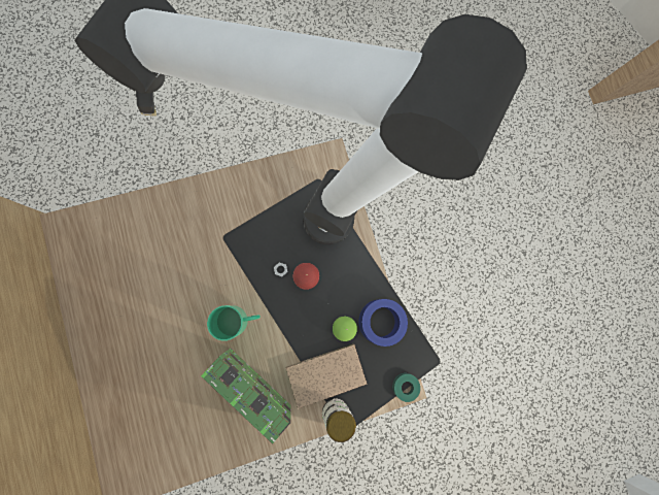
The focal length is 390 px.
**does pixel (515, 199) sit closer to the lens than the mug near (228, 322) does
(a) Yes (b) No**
(b)

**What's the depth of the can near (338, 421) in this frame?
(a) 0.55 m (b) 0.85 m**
(b)

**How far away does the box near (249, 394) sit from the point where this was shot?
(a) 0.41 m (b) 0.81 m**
(b)

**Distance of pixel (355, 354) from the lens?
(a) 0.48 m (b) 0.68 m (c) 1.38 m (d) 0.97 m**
(d)

